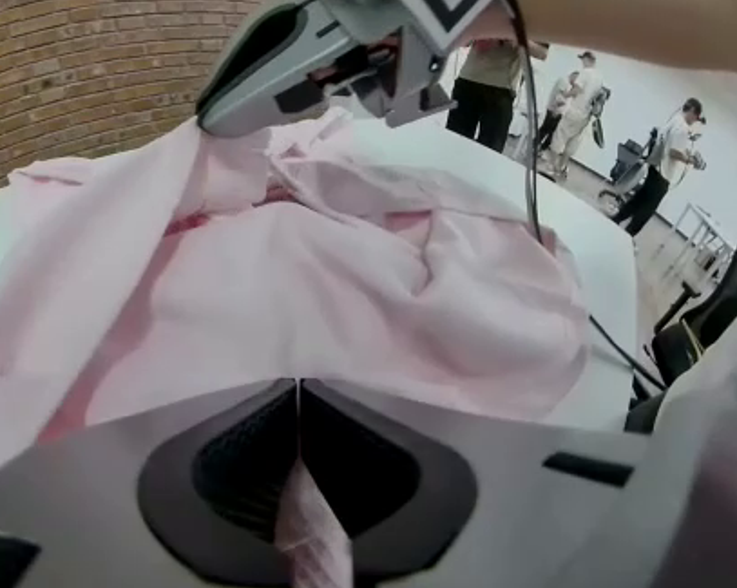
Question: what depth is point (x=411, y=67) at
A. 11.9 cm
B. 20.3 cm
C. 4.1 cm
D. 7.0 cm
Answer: A

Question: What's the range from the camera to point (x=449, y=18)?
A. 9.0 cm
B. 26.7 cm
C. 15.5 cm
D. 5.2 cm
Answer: A

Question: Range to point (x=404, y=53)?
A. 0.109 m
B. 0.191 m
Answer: A

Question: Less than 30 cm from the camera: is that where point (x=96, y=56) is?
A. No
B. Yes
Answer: A

